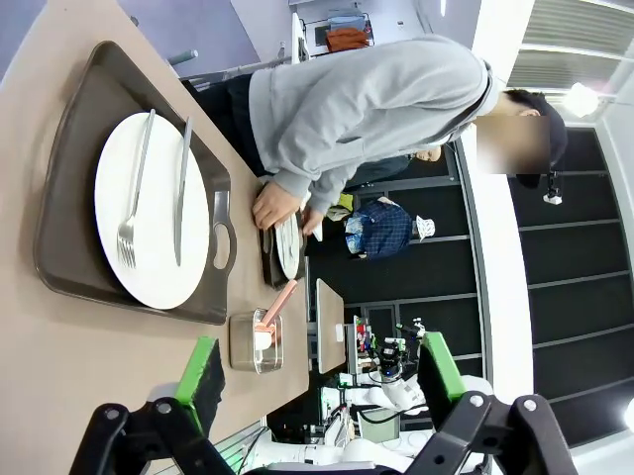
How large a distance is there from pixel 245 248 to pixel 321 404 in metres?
1.483

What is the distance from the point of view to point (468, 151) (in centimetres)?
399.3

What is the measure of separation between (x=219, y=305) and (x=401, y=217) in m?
2.951

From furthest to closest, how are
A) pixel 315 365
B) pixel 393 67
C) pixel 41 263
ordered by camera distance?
pixel 315 365 > pixel 393 67 > pixel 41 263

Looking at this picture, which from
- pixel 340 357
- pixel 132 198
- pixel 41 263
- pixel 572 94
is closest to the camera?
pixel 41 263

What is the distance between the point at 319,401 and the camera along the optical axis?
1.921m

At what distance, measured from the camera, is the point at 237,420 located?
624 millimetres

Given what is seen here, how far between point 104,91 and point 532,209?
167.66 inches

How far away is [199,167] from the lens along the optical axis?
1.895 feet

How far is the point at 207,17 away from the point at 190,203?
2.660 meters

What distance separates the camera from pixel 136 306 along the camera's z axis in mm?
374

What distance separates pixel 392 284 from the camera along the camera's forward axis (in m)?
4.159

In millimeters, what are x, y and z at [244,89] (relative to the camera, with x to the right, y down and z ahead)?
(-175, -373, 811)

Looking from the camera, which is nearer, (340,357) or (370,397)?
(370,397)

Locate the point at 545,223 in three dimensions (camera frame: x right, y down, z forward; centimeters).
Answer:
(260.7, -22.5, 352.2)

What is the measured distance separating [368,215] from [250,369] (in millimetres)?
2849

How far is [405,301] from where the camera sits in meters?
4.048

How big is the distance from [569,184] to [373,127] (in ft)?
13.155

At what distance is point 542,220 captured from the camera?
3.543 metres

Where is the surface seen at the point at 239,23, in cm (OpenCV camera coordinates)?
(-76.0, -217.2, 304.5)

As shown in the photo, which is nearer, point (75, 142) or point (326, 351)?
point (75, 142)

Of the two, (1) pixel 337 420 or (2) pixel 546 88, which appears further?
(2) pixel 546 88

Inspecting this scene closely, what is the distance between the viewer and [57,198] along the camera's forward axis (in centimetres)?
28.3
